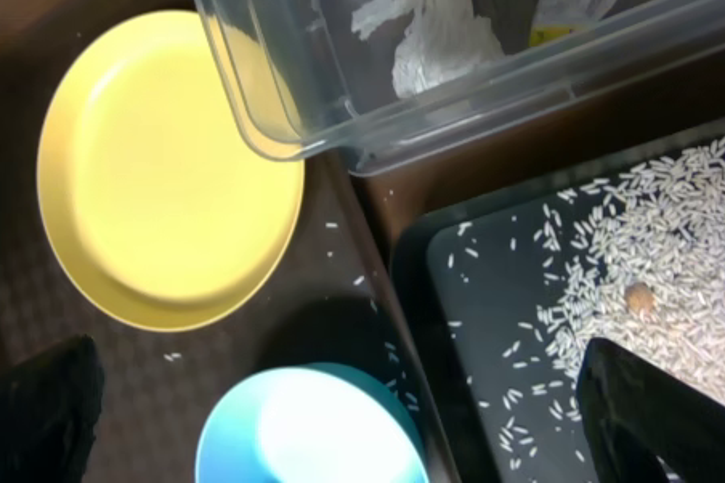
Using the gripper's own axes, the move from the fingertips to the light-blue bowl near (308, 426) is 0.015 meters to the left, 0.166 meters down and 0.136 meters forward.
